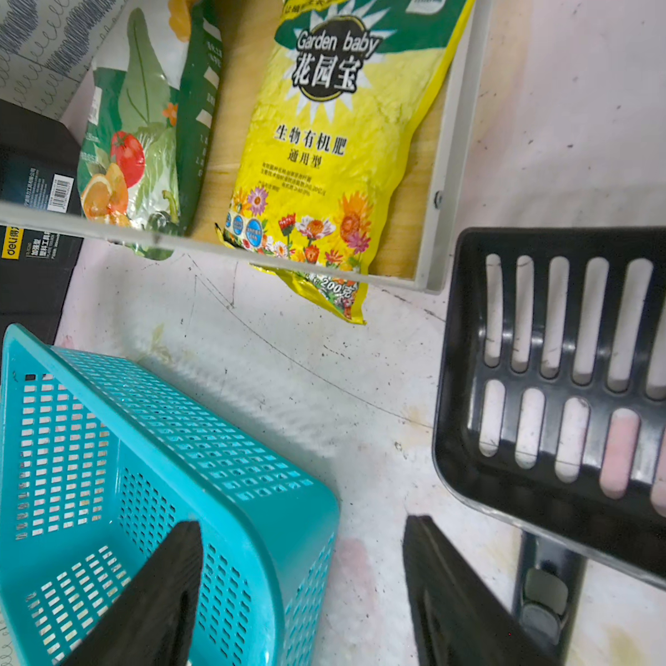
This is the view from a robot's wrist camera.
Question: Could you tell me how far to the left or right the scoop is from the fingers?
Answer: 5 in to the right

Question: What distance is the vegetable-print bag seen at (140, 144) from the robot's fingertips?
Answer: 9 in

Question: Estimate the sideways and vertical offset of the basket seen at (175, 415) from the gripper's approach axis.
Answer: 4 in to the left and 3 in down

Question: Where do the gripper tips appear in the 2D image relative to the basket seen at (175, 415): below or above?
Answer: below

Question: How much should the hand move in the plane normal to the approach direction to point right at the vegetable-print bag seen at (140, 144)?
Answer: 4 in to the left and 3 in up

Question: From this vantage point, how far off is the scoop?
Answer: 6 in

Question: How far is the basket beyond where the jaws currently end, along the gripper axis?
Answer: 6 in

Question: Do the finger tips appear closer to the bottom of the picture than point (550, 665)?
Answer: no

